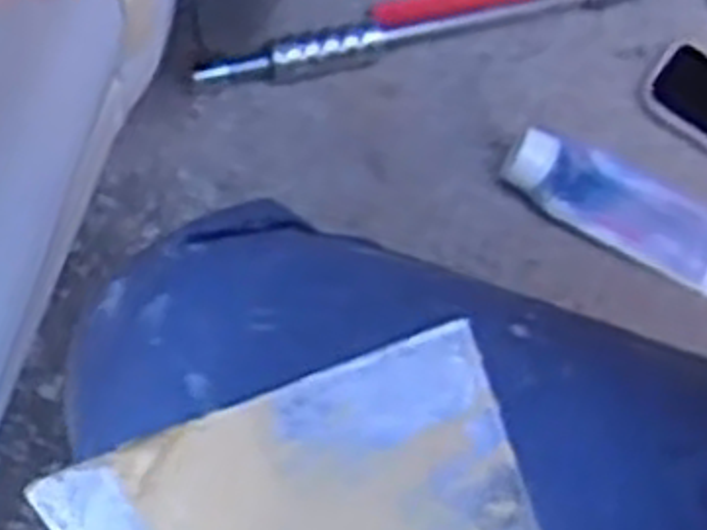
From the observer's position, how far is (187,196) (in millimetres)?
1086

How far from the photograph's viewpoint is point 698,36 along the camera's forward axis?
4.102 feet

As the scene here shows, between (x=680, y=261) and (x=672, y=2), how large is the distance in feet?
0.841

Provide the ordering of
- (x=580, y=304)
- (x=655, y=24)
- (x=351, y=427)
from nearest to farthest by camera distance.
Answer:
(x=351, y=427), (x=580, y=304), (x=655, y=24)

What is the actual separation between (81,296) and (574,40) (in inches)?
19.74

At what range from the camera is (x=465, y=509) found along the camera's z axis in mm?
386

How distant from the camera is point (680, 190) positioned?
116.0 centimetres

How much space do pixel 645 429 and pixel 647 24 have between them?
0.761 metres

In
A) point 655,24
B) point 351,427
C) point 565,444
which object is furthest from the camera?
point 655,24

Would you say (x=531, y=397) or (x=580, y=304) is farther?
(x=580, y=304)

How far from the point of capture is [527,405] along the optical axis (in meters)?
0.551

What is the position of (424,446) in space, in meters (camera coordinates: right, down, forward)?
(0.020, 0.051, 0.384)

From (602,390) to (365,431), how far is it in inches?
7.88

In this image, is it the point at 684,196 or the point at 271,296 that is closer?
the point at 271,296

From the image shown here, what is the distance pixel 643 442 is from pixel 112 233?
0.594 meters

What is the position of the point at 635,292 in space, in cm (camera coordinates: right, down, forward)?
(22.4, 2.2, 111.0)

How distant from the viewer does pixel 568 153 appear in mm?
1128

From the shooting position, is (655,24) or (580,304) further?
(655,24)

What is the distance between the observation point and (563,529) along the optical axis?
536 mm

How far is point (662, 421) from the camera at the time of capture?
555 mm

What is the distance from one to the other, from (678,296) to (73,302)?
481 mm

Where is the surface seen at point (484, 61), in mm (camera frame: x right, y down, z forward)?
(114, -179, 1220)

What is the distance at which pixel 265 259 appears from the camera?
56.8cm
